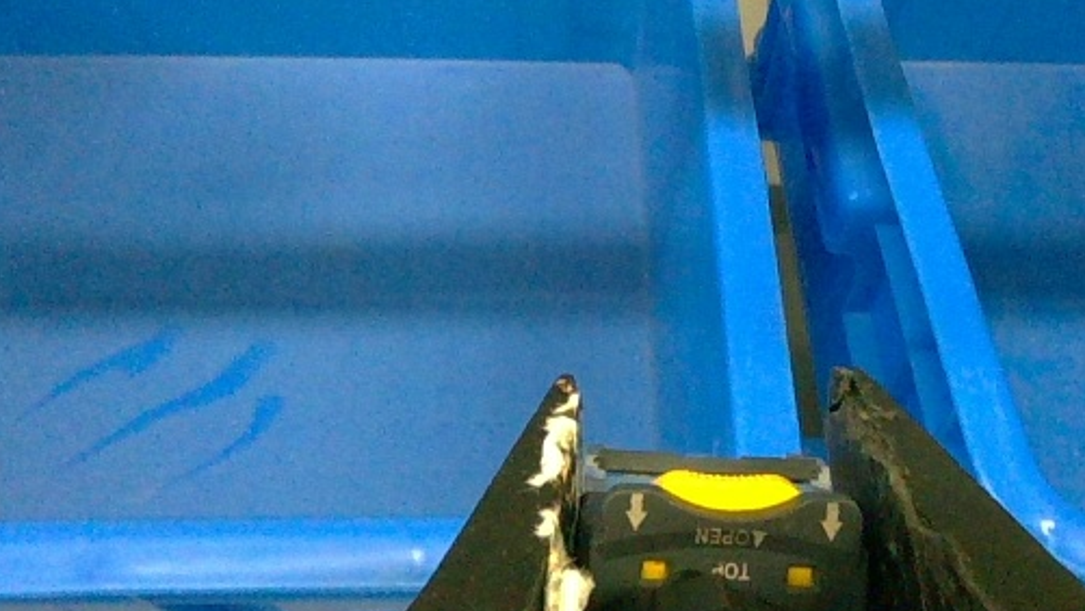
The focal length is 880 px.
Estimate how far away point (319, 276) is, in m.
0.405
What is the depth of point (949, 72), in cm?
49.7
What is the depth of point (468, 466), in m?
0.356
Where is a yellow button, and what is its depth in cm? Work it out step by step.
Pixel: (730, 492)
Edge pixels: (663, 489), (797, 496)
Apparent size = sqrt((797 - 663)^2 + (496 - 489)^2) = 134 px
True size: about 1.3 cm
Distance = focal length * true size / apparent size = 880 * 1.3 / 134 = 8.5 cm
